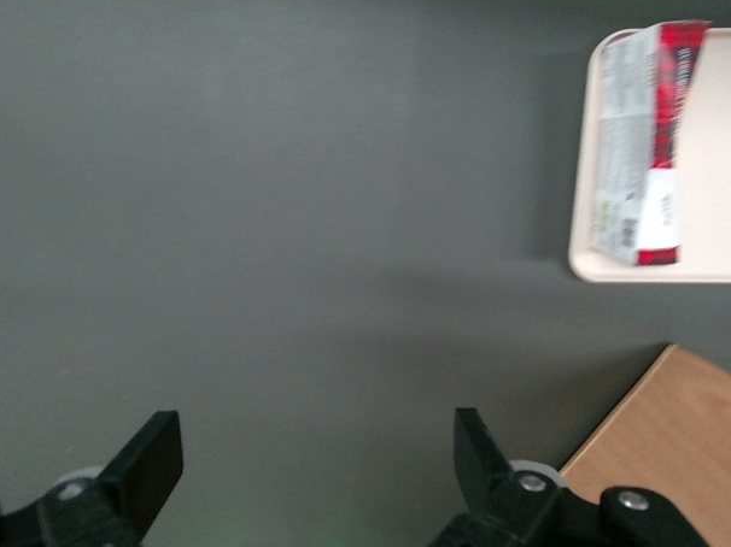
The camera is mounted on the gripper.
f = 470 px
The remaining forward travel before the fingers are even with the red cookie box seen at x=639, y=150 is 281 mm.
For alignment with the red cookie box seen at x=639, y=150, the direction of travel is right.
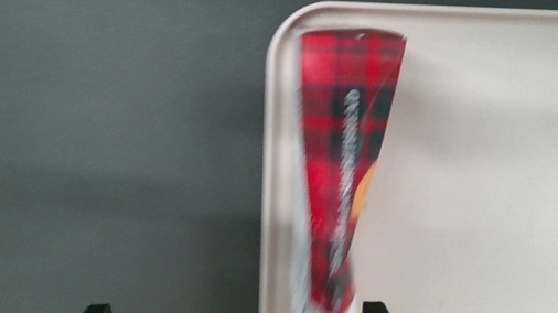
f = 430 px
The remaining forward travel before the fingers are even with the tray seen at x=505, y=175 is 127 mm.
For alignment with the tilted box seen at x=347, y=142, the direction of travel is right.
